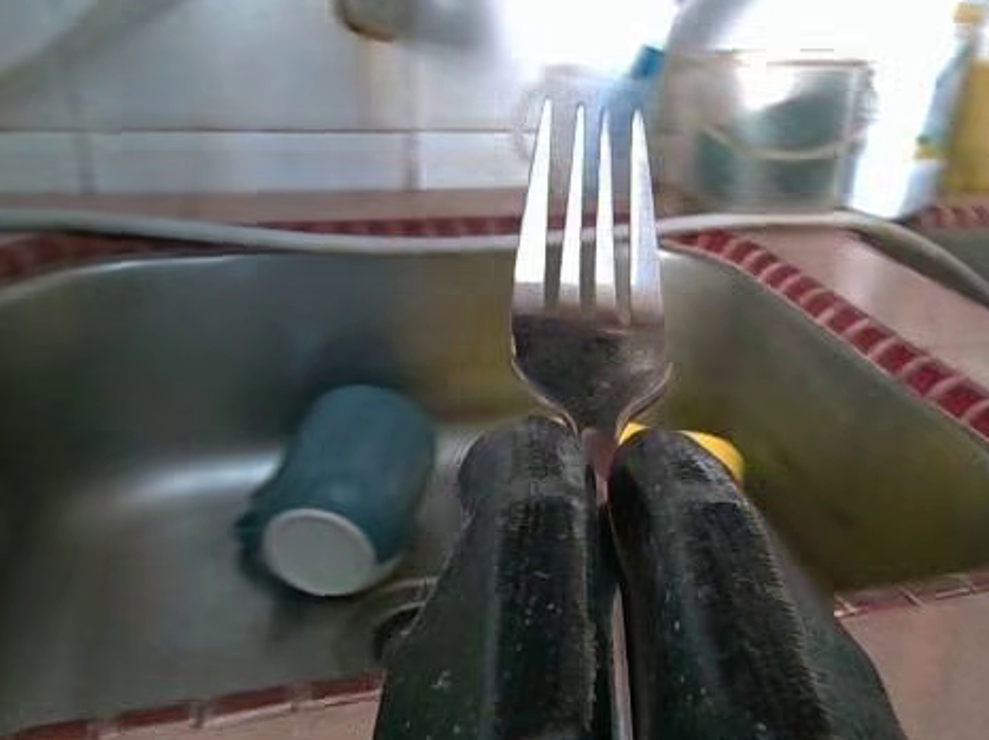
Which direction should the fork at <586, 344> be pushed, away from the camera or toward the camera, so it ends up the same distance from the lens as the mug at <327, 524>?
Away from the camera.

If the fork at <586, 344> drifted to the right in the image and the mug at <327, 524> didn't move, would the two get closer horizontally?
No.

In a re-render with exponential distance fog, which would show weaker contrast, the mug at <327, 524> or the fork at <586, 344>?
The mug.

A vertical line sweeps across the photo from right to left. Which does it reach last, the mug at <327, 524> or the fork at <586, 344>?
The mug.

